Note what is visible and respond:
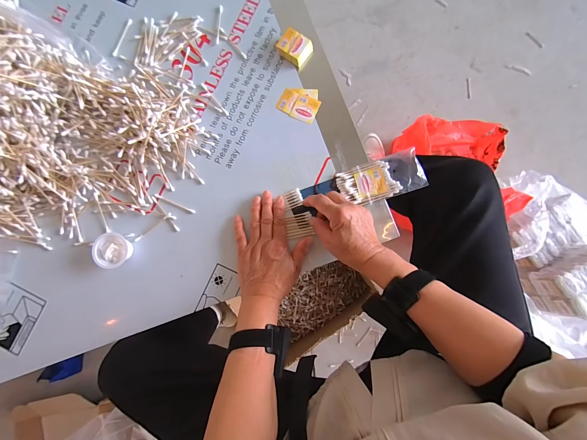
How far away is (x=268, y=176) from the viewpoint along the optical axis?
1.470 ft

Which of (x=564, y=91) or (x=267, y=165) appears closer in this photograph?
(x=267, y=165)

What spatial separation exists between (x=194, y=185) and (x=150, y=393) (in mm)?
385

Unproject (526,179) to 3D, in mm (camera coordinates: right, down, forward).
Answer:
(694, -120, 803)

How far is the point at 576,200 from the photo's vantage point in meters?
0.723

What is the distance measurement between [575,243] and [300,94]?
0.800 meters

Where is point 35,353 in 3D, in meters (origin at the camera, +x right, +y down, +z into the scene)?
(-0.410, 0.213, 0.428)

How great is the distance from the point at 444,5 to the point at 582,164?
0.702 meters

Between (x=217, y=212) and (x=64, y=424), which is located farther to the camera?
(x=64, y=424)

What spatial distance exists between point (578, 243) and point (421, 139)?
19.30 inches

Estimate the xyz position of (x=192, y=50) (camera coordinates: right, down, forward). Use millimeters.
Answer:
(-176, -294, 466)

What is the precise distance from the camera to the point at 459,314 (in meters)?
0.279

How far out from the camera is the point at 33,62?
373 millimetres

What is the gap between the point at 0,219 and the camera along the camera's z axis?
1.390ft

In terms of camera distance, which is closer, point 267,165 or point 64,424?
point 267,165

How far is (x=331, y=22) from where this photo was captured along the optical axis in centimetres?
93.7

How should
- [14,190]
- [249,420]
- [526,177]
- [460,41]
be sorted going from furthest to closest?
[460,41]
[526,177]
[14,190]
[249,420]

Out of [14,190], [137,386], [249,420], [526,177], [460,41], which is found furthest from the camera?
[460,41]

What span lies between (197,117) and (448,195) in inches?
16.75

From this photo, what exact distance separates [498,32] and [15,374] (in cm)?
152.4

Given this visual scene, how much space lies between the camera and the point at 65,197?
43.1 centimetres

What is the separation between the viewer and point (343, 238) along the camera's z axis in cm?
35.6

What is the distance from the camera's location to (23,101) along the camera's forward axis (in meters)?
0.383
